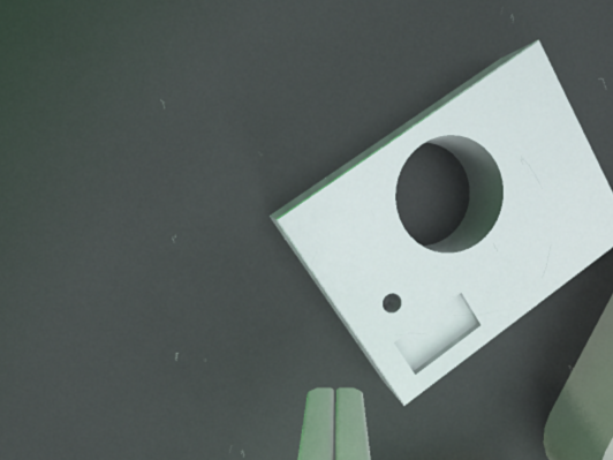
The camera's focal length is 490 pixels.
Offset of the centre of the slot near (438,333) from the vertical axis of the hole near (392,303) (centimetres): 2.3 centimeters
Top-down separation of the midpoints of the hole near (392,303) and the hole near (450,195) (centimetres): 4.7 centimeters
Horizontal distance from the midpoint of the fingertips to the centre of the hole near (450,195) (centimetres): 7.8 centimeters
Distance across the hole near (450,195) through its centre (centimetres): 4.4 centimeters
